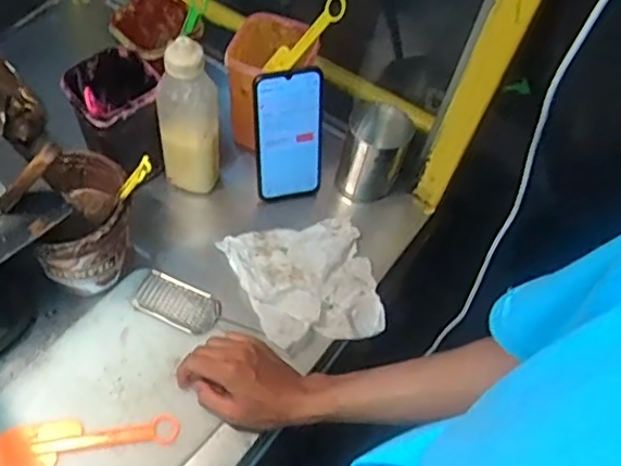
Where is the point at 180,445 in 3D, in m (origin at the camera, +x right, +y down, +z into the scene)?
(-0.133, 0.219, 0.633)

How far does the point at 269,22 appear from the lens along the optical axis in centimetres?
77.7

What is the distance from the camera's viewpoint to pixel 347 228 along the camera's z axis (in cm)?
78.8

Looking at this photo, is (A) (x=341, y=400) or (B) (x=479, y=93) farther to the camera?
(B) (x=479, y=93)

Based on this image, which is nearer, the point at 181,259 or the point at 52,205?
the point at 52,205

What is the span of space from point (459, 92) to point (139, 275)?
1.348 ft

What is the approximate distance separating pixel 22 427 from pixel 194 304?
0.741ft

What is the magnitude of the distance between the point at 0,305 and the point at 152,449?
233 millimetres

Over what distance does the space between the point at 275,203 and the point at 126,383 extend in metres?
0.29

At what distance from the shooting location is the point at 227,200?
32.07 inches

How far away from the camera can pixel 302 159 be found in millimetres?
777

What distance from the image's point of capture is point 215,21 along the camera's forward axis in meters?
1.01

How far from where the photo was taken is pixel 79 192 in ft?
2.31

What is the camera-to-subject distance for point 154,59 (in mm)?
721

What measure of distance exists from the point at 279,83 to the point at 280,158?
99 mm

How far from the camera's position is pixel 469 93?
707 millimetres

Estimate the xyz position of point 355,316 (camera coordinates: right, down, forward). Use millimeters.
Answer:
(48, 94, 727)

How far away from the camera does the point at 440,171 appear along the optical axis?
778mm

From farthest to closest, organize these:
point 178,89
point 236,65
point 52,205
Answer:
point 236,65 > point 178,89 > point 52,205

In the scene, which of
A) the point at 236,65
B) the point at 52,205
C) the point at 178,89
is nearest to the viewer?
the point at 52,205

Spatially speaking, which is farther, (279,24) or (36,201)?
(279,24)

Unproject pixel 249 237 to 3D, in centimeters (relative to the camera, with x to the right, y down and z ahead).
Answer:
(-7.5, 0.5, 76.0)

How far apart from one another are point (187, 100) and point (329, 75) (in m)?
0.34
